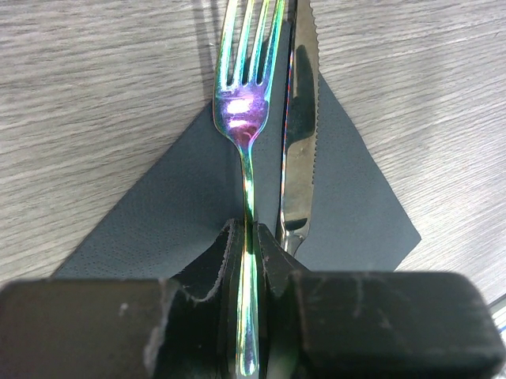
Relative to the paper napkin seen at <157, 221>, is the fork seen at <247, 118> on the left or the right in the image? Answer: Right.
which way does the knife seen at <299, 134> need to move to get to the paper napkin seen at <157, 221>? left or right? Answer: Left.
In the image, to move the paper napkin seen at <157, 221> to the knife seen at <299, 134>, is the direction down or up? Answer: Up.
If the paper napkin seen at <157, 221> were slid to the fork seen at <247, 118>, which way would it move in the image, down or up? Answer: Up.
